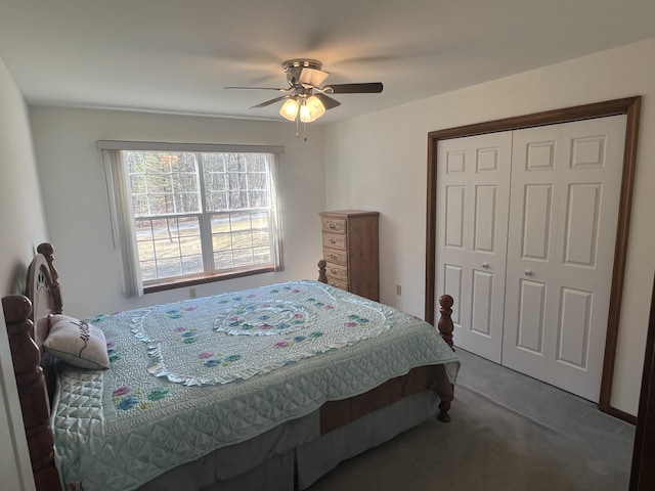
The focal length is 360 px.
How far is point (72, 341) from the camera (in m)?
1.84
